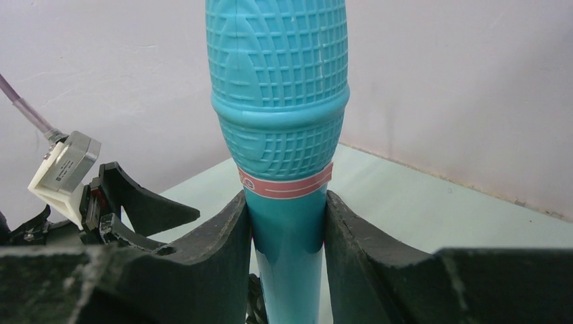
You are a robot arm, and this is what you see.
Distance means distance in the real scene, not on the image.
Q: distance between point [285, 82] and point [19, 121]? ~728mm
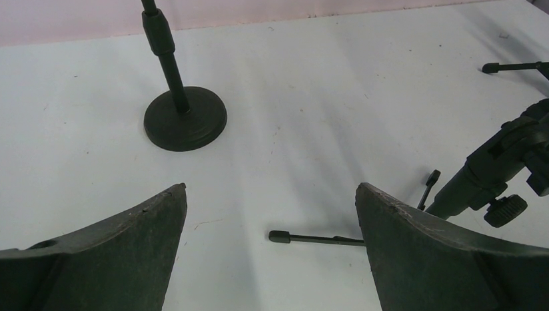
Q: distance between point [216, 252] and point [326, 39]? ~417mm
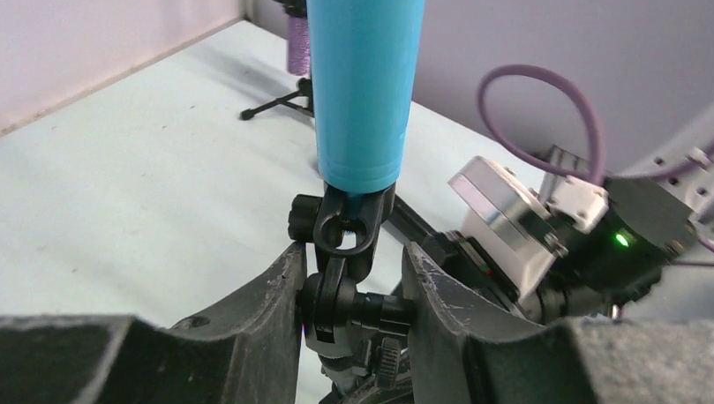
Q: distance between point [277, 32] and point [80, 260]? ~649mm
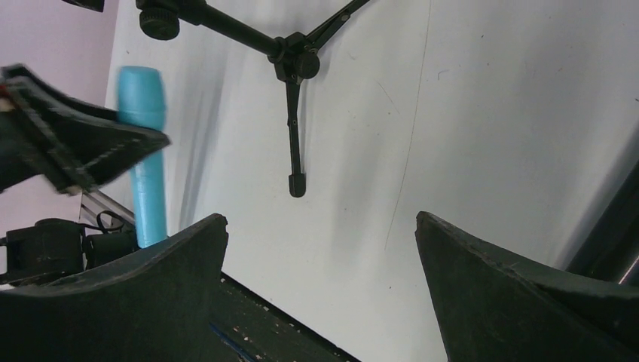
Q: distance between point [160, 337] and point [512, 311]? ~91mm
